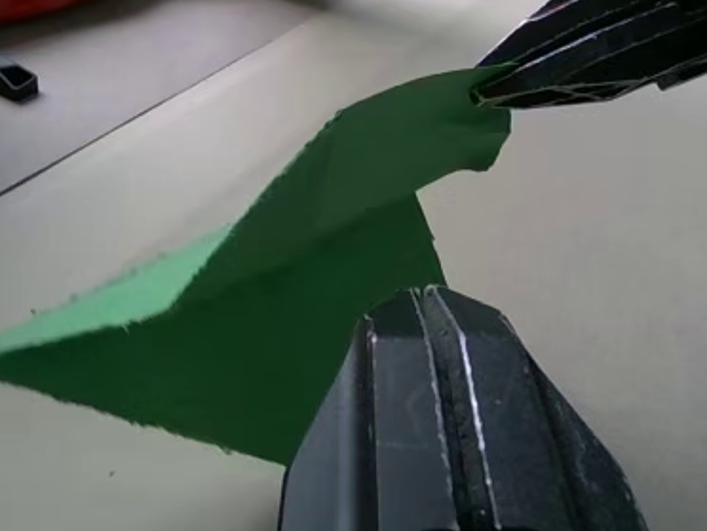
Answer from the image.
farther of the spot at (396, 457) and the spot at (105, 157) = The spot at (105, 157).
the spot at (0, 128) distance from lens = 29.9 cm.
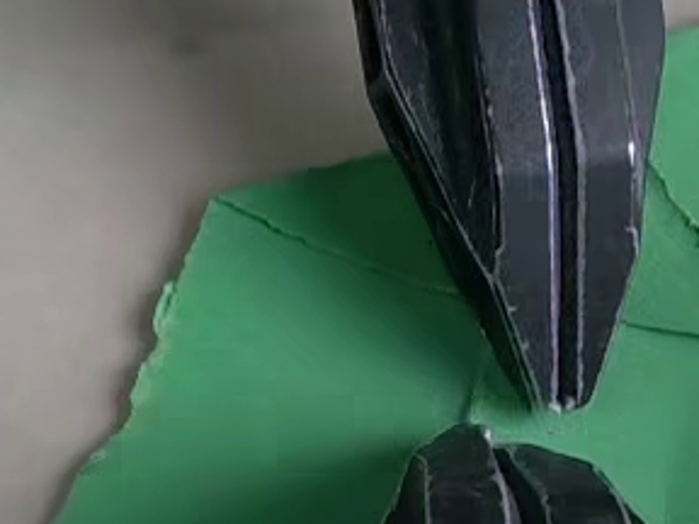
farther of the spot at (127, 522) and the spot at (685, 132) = The spot at (685, 132).
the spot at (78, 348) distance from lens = 11.4 cm.
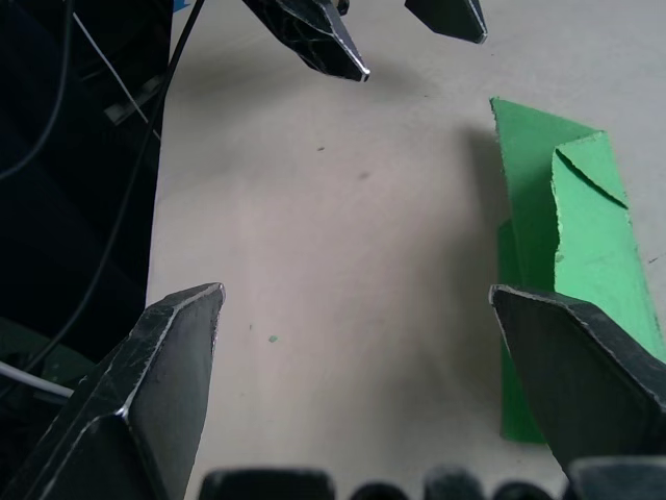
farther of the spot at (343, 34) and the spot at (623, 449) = The spot at (343, 34).
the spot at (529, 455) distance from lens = 11.4 cm.
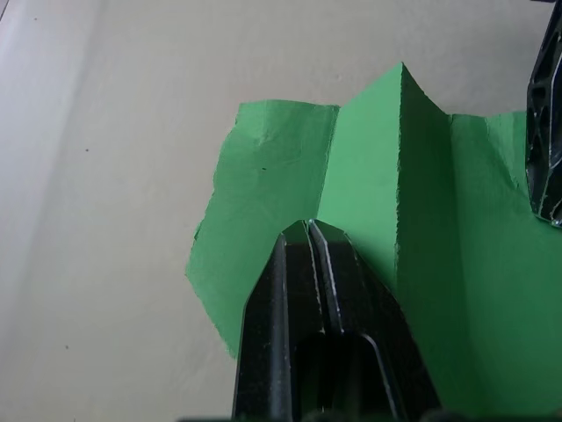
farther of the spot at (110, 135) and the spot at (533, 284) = The spot at (110, 135).
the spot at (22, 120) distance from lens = 15.1 cm.
